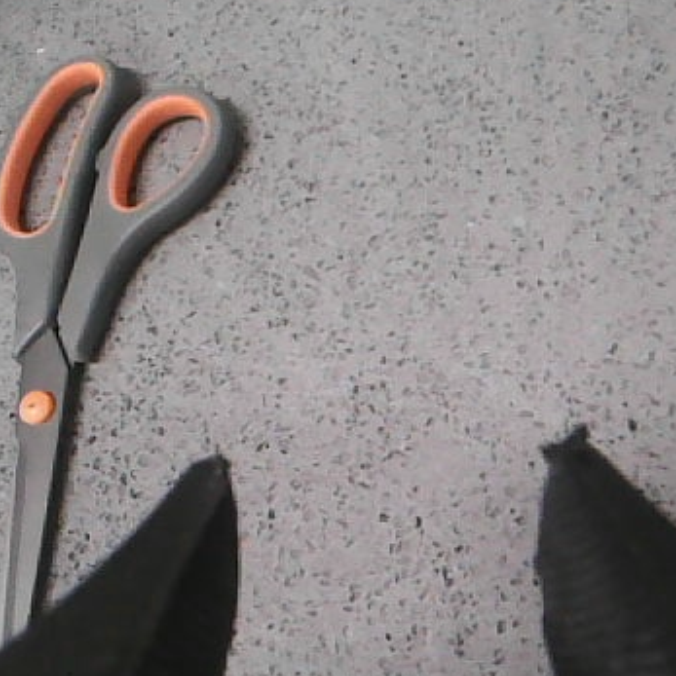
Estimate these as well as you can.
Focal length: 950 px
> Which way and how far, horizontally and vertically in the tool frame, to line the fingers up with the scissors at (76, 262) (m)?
left 0.094, down 0.031
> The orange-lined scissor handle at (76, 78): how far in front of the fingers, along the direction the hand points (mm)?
228
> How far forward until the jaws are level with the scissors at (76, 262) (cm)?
17.5
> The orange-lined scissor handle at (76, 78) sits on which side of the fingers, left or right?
left
